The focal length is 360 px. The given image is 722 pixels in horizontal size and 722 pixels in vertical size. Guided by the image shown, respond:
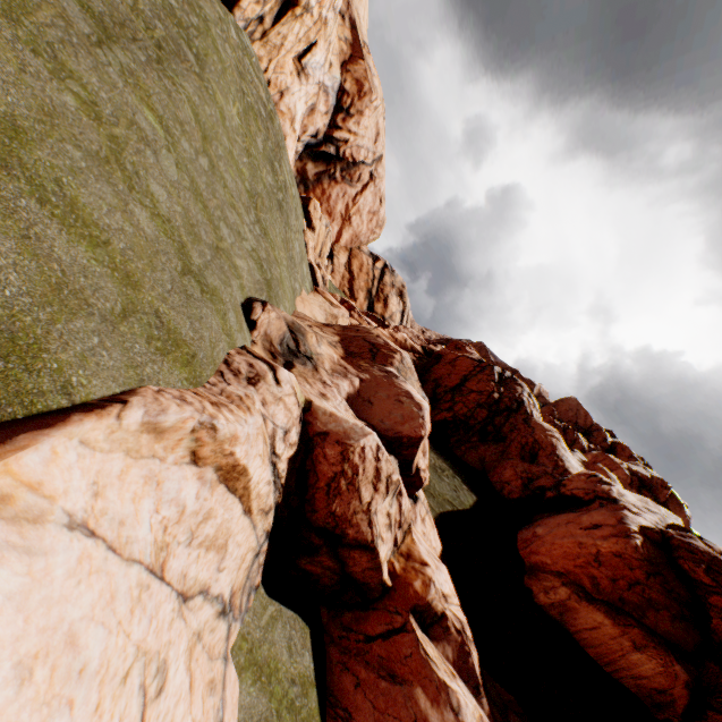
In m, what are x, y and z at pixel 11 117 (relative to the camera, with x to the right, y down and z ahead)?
(-6.60, -4.61, 6.84)

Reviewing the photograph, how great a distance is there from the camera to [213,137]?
1561cm

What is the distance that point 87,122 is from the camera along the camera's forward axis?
880 centimetres

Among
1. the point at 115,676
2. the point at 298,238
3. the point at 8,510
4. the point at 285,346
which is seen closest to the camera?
the point at 8,510

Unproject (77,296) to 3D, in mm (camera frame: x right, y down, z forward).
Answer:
(-5215, -1187, 6667)

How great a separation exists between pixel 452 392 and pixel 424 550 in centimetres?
2456

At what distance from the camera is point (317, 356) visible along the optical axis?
16.9m

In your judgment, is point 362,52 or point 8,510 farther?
point 362,52

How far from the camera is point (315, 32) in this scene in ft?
95.6

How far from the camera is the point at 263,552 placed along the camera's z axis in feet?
34.2

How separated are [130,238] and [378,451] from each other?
974 cm

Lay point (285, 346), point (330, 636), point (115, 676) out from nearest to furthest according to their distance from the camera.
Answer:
point (115, 676), point (330, 636), point (285, 346)

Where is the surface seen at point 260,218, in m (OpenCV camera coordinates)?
(-5.24, -7.42, 18.84)

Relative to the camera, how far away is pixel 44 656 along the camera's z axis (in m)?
3.74

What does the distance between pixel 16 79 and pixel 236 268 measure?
24.2ft

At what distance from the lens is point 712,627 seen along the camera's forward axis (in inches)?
689

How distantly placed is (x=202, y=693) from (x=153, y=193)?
472 inches

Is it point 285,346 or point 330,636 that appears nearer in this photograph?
point 330,636

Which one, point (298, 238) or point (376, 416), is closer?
point (376, 416)

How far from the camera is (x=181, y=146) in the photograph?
41.8ft

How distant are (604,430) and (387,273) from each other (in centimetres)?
5065

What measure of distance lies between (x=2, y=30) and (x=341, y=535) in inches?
585

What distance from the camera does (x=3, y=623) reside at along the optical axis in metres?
3.48
